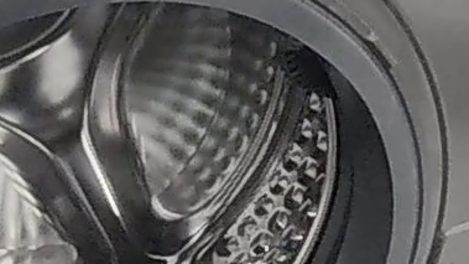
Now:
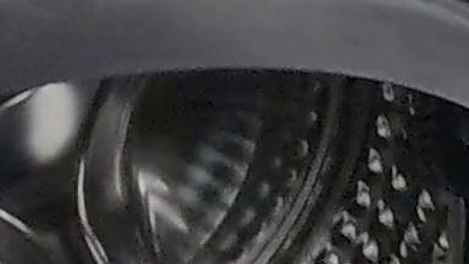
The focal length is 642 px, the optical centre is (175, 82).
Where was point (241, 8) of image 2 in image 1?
out of view
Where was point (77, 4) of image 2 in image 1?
out of view
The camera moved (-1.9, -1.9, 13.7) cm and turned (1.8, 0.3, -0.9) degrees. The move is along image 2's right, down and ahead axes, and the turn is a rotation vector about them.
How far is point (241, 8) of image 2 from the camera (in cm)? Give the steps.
Match in image 1: out of view, so can't triangulate
Estimated depth ≈ 9.3 cm
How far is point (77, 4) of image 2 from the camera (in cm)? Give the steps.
Match in image 1: out of view, so can't triangulate
Estimated depth ≈ 8.5 cm
